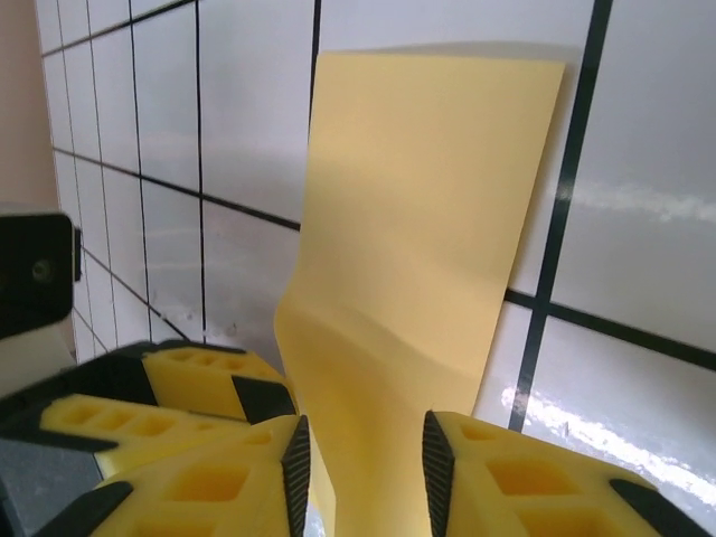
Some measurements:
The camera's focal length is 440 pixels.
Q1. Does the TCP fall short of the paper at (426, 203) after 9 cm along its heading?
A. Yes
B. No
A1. B

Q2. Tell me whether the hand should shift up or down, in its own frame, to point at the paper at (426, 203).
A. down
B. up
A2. B

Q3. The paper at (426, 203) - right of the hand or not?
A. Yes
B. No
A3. A

